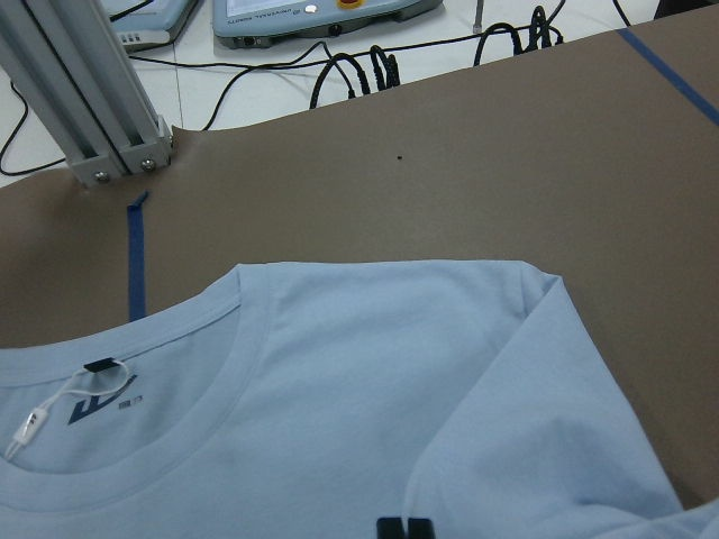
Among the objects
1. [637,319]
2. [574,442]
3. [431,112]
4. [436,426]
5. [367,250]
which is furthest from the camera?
[431,112]

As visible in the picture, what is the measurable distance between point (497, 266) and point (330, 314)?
0.098 metres

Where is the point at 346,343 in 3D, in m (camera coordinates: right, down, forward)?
(-0.008, 0.041, 0.282)

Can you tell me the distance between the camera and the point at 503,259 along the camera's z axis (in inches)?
12.02

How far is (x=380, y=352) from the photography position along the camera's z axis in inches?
10.89

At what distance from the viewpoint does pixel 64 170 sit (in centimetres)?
39.2

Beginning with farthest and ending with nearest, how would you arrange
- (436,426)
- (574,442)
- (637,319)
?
(637,319), (436,426), (574,442)

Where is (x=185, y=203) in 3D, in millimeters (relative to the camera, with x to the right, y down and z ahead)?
(-120, -44, 358)

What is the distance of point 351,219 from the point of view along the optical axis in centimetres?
33.5

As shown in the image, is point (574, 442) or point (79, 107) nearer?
point (574, 442)

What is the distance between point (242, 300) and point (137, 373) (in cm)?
6.8

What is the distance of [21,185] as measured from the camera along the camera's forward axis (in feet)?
1.269

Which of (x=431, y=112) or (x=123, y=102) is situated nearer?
(x=123, y=102)

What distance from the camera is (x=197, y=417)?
10.46 inches

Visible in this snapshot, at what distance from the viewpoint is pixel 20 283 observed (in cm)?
33.1

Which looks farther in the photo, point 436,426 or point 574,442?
point 436,426

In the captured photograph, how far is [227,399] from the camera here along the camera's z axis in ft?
0.885

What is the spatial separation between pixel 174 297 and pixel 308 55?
43.6cm

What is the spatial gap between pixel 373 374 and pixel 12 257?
25.7cm

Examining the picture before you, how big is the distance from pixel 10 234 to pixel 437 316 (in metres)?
0.298

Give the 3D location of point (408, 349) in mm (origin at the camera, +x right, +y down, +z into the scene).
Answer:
(25, 44, 276)

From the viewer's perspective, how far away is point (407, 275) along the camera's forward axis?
0.992 ft

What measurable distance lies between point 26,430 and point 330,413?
0.161 meters
